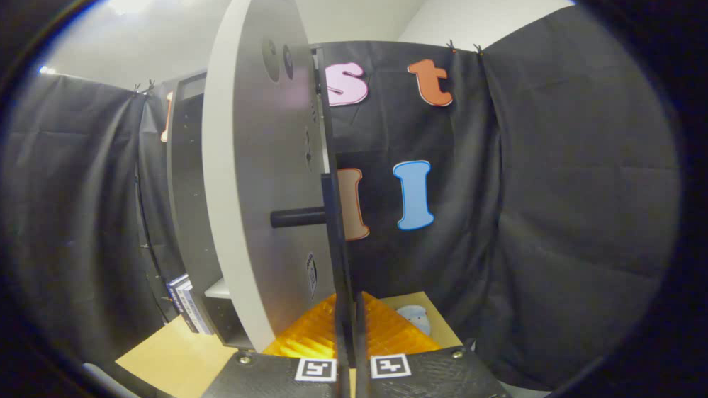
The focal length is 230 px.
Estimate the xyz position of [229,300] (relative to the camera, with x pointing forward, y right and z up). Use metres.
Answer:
(0.549, -0.365, -0.340)

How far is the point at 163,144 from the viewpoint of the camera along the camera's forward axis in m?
0.795

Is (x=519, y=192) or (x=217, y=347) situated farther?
(x=519, y=192)

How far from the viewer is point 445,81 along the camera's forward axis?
2.910 feet

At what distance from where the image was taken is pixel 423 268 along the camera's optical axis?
0.984 metres

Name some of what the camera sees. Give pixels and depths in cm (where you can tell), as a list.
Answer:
- short black knob (298, 218)
- cabinet (186, 189): 46.0 cm
- orange ribbed mat (314, 338)
- door (254, 175)
- pale shelf (219, 288): 47.1 cm
- desk (172, 359)

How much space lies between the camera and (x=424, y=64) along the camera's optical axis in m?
0.865

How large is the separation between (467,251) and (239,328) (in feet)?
3.308

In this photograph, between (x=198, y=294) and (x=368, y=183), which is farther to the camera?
(x=368, y=183)

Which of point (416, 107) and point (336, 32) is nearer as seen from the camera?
point (416, 107)

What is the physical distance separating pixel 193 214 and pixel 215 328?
1.138ft

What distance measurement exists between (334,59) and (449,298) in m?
1.427

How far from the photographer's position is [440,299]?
1023 millimetres

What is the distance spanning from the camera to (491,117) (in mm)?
910

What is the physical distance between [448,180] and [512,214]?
1.195 feet

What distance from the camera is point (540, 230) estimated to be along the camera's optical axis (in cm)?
71.7

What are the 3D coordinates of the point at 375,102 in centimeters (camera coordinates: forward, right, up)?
(87.9, 8.9, 45.7)

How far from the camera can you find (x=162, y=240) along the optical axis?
80.2 cm
